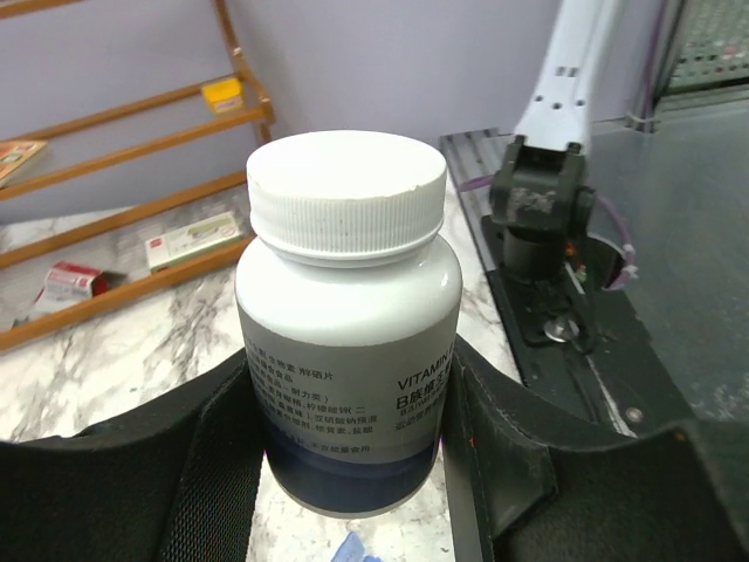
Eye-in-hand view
**Could you tell me the width of the white-capped bottle? Tell me briefly.**
About 4.4 cm.

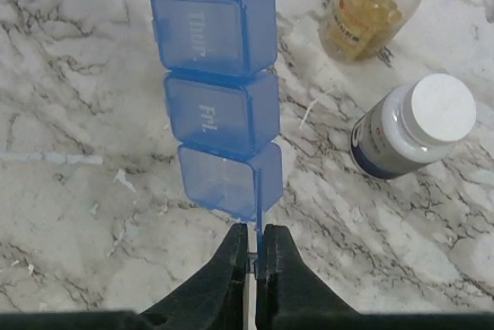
**Could you tell me the width of the bottle near column 414, row 128? Tell me briefly.**
About 4.6 cm.

